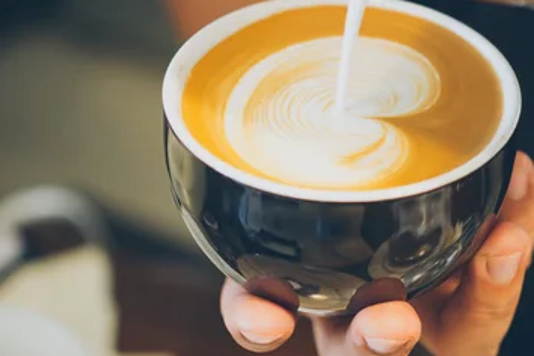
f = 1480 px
Is the latte coffee at 383,101 or the point at 160,343 the nearer one? -> the latte coffee at 383,101
Please report the distance between the lens and the ceramic cup at 335,220. -> 392 millimeters
How far back from the lens is the point at 382,287? -> 417 millimeters
Give me the direct distance from the ceramic cup at 335,220 to the latte coffee at 383,101. -> 80 millimeters
Estimate the distance from the camera to the point at 506,27. -> 580 millimeters
Find out if the point at 288,109 is farther than 600 millimeters from the camera -> no
